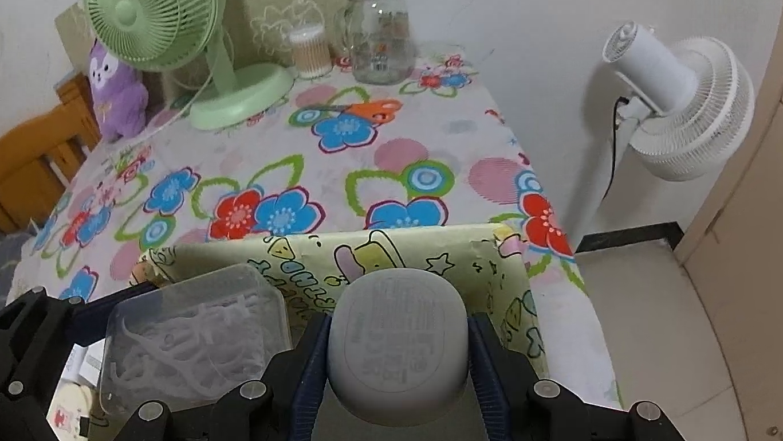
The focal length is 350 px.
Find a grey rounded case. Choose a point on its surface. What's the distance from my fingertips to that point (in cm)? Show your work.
Where the fingertips would meet: at (402, 330), depth ≈ 12.9 cm
Grey rounded case: at (399, 351), depth ≈ 10.0 cm
Ahead = object depth − fingertip depth = 10.0 − 12.9 = -2.9 cm
Right of the fingertips ≈ -0.1 cm
Down from the fingertips ≈ -0.2 cm
Total distance = √(ahead² + right² + down²) = √((-2.9)² + (-0.1)² + (-0.2)²) = 2.9 cm
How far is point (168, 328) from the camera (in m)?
0.12
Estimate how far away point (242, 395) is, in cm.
7.3
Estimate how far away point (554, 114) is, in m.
0.66
